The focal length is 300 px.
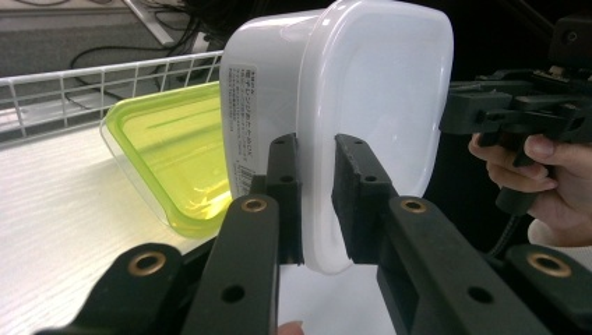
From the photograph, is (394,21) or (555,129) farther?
(555,129)

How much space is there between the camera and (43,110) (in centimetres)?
21.9

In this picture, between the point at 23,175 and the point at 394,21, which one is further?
the point at 23,175

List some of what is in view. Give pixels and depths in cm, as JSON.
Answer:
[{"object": "green-lidded container", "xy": [173, 152], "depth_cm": 21.2}]

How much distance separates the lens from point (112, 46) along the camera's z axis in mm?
1441

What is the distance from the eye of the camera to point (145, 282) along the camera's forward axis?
0.05 m

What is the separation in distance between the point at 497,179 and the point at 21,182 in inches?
13.81

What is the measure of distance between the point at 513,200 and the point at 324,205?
215 mm

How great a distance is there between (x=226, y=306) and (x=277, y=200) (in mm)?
35

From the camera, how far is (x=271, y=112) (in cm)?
13.4

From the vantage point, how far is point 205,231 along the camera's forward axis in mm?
184

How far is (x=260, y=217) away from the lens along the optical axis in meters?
0.07

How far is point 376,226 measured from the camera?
0.265 feet

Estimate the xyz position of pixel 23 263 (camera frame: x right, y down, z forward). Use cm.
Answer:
(-15.6, 5.5, 17.2)

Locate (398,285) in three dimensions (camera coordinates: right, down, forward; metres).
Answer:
(0.024, 0.028, 0.071)

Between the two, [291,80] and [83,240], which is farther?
[83,240]

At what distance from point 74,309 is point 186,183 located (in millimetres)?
92

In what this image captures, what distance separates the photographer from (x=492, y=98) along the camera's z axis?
18.0 centimetres
